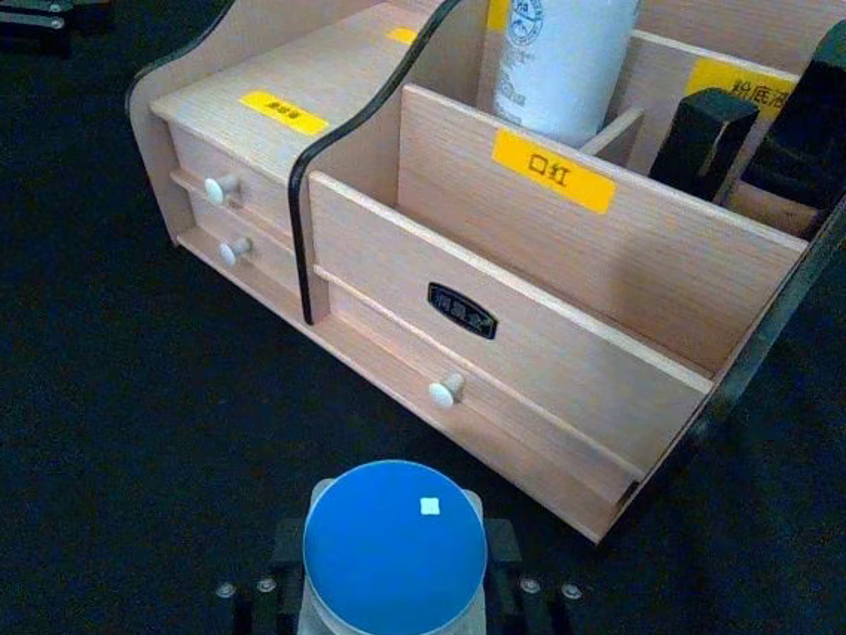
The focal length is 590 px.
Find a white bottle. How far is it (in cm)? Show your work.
Location: (567, 45)
Edge pixels: (504, 42), (617, 76)
Span in the image = sqrt((617 - 504)**2 + (76 - 42)**2) = 118 px
True span ~ 4.3 cm
Depth = focal length * true span / span in the image = 590 * 4.3 / 118 = 21.5 cm
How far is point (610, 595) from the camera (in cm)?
21.3
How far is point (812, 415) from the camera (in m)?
0.258
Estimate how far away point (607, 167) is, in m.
0.203
